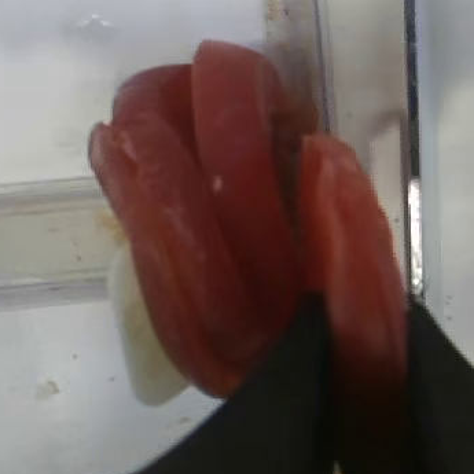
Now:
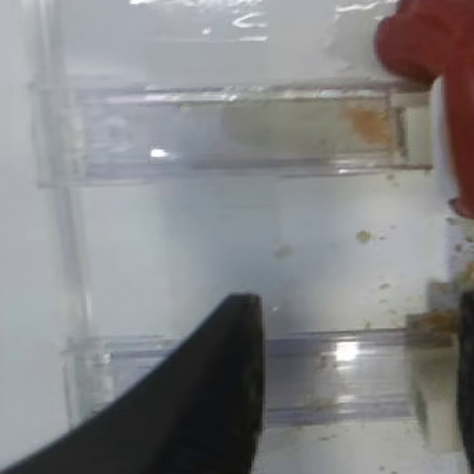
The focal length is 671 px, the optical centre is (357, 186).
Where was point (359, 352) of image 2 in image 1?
out of view
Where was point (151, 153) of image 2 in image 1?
out of view
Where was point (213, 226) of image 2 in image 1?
out of view
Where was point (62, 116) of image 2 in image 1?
out of view
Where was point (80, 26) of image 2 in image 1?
out of view
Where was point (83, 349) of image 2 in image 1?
out of view
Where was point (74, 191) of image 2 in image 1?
out of view
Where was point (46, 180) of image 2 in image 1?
out of view
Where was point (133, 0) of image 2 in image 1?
out of view
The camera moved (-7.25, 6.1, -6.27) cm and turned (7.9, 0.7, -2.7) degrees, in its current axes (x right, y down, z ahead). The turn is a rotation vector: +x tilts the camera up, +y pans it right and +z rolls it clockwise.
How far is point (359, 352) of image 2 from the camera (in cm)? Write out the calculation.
In image 1: out of view, so can't triangulate
Estimated depth ~ 27.0 cm
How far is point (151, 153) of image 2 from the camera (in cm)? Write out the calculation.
In image 1: out of view, so can't triangulate
Estimated depth ~ 25.3 cm
